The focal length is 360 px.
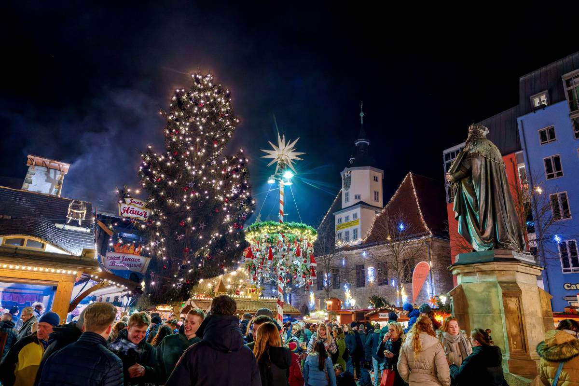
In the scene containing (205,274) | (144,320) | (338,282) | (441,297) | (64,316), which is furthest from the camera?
(338,282)

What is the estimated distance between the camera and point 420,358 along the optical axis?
13.8 ft

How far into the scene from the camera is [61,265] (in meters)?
12.1

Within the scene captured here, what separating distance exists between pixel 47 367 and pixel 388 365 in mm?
5113

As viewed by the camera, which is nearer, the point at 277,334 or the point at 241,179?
the point at 277,334

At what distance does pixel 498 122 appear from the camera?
31188 mm

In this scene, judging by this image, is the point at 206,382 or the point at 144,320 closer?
the point at 206,382

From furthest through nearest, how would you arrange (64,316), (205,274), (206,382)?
1. (205,274)
2. (64,316)
3. (206,382)

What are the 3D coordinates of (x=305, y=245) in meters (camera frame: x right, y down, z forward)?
(0.58, 1.87, 13.00)

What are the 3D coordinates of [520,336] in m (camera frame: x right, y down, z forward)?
(3.44, 2.14, 5.43)

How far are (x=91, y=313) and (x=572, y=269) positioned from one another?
1114 inches

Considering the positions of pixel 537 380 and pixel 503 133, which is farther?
pixel 503 133

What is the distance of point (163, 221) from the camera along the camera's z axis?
66.9ft

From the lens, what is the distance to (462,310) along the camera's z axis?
5965 millimetres

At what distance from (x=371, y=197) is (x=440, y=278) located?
14767 millimetres

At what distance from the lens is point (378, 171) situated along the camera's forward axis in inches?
1881

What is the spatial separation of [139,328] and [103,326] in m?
0.89

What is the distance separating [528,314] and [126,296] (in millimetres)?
26302

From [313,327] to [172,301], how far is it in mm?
8404

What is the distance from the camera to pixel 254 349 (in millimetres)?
3941

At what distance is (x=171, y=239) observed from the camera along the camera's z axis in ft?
66.8

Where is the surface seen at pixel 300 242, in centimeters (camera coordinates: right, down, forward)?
(38, 174, 1272)

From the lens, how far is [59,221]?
17.4m
